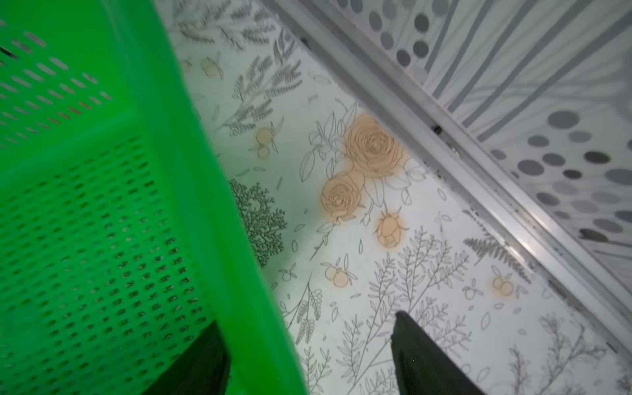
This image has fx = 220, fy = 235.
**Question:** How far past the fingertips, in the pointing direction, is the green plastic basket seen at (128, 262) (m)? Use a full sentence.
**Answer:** Counting only the direction the gripper points, the green plastic basket seen at (128, 262) is ahead of the jaw tips by 0.049 meters.

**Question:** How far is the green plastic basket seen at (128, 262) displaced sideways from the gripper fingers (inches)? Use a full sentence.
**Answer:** The side-to-side move that centers the gripper on the green plastic basket seen at (128, 262) is 4.8 inches to the left.

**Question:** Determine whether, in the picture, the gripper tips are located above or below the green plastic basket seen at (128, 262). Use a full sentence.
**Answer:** The gripper tips appear below the green plastic basket seen at (128, 262) in the picture.

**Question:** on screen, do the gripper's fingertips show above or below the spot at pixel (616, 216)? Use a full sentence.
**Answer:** In the photo, the gripper's fingertips are below the spot at pixel (616, 216).

